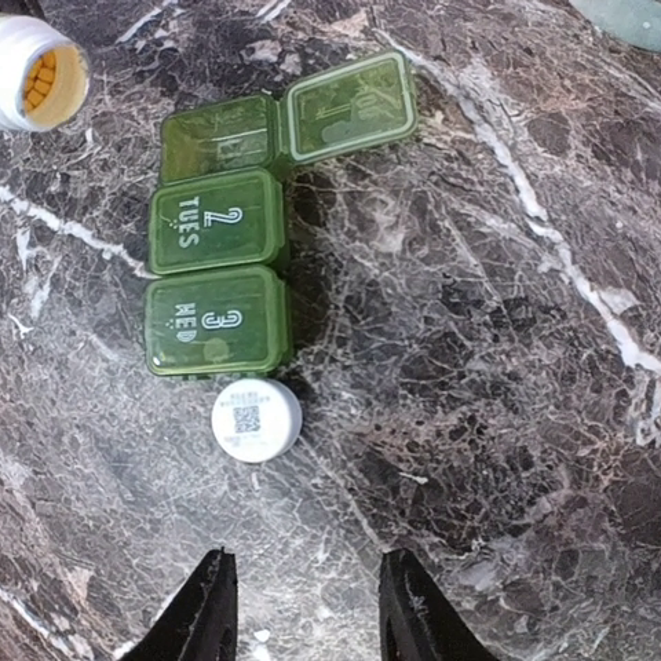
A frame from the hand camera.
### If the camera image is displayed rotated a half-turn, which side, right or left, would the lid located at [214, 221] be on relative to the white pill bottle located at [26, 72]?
Left.

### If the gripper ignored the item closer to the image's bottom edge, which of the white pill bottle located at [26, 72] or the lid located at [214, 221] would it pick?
The white pill bottle.

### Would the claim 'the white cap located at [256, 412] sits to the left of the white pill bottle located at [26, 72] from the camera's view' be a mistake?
Yes.

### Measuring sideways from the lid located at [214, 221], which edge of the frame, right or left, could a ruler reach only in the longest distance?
Right.

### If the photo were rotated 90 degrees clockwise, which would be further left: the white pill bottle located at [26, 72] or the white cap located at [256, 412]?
The white cap.

